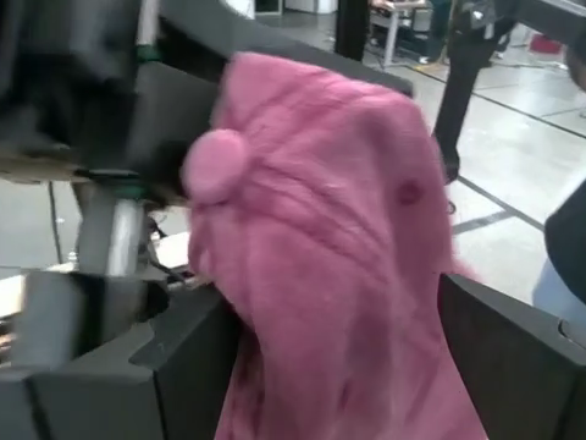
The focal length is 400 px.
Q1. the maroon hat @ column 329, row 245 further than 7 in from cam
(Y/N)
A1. N

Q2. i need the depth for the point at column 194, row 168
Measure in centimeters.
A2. about 10.2 cm

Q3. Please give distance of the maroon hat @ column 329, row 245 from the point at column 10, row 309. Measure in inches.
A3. about 27.9 in

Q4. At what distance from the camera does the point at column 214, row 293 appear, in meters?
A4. about 0.089 m

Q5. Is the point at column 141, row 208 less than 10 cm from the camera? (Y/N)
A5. N

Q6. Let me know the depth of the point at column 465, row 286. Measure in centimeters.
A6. about 9.2 cm

